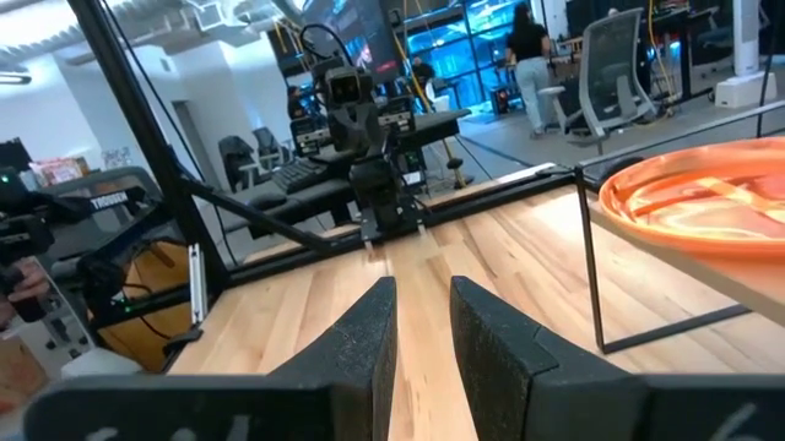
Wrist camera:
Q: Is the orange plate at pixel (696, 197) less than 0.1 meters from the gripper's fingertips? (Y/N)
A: N
